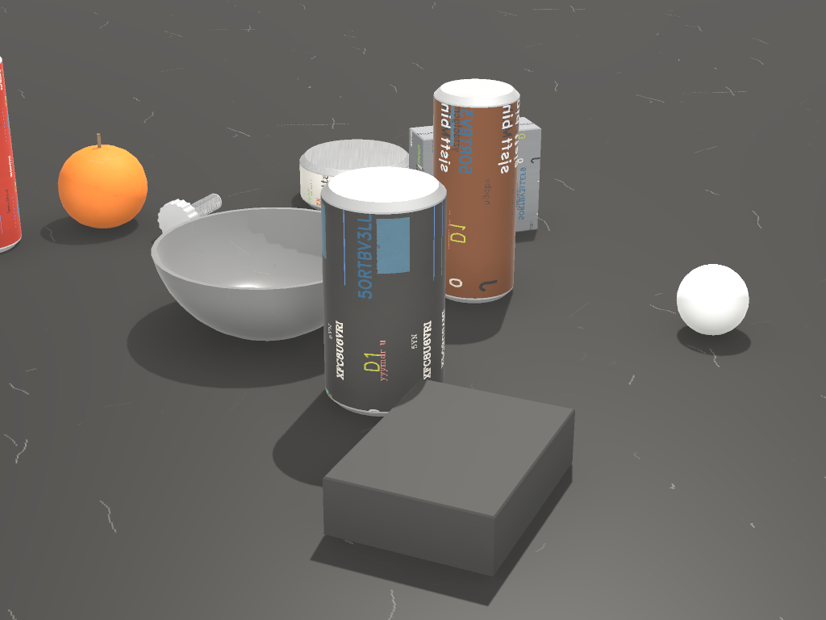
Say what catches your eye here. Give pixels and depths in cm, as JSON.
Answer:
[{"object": "bolt", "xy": [186, 211], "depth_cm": 100.5}, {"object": "bowl", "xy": [247, 262], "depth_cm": 93.2}]

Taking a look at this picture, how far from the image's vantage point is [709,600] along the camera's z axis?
2.050 ft

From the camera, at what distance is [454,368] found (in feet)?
2.735

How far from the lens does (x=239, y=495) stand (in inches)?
27.70

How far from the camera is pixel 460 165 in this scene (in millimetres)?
882

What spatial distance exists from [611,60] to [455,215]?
666 millimetres

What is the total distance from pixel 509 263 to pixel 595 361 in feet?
0.349

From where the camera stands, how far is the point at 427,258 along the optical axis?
748 millimetres

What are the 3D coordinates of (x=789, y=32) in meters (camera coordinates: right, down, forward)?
(0.424, -0.312, 1.628)

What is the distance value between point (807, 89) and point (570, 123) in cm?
27.0

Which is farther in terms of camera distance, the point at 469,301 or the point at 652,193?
the point at 652,193

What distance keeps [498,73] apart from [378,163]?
420 millimetres

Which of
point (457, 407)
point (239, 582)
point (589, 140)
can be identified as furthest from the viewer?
point (589, 140)

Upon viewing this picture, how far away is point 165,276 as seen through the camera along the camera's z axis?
2.759 ft

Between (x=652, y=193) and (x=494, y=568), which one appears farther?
(x=652, y=193)

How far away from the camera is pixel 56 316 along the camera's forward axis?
0.899 meters

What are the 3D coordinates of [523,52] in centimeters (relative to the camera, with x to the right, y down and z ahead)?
(11.7, -27.3, 153.6)

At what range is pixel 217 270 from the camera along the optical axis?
3.022ft
